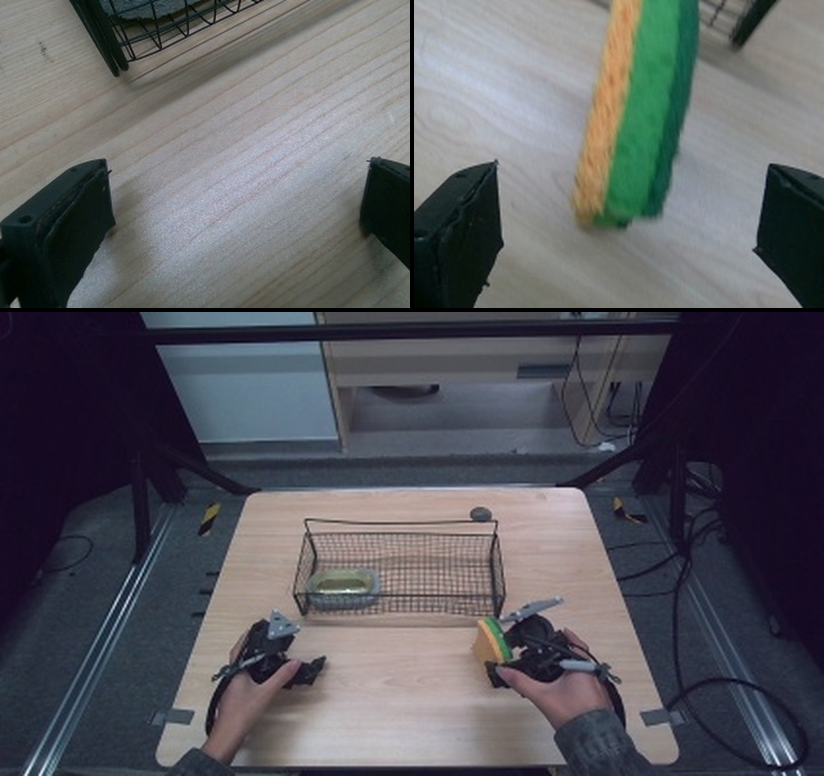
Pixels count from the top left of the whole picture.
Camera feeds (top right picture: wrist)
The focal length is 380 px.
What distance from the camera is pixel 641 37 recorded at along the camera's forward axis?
128 millimetres

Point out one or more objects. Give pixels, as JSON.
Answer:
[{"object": "yellow-and-green layered sponge", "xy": [638, 99]}]

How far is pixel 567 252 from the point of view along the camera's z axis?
0.627 feet

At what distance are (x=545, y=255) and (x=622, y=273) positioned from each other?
40 mm

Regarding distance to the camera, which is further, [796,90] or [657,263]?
[796,90]

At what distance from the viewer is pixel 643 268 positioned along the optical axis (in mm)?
192

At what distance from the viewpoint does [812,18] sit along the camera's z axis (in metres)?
0.230

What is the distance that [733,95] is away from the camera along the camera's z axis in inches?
8.51

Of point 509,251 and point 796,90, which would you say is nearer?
point 509,251

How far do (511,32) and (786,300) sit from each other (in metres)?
0.205

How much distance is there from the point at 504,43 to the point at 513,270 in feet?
0.413

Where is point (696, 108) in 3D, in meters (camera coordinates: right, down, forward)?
(0.042, -0.025, 0.213)

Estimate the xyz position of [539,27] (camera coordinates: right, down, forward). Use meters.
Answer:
(-0.046, -0.073, 0.220)

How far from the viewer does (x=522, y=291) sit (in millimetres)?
185

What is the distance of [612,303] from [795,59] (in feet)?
0.551

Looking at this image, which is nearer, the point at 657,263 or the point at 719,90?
the point at 657,263

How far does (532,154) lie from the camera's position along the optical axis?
20.2cm

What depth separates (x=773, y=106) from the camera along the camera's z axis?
0.216 meters
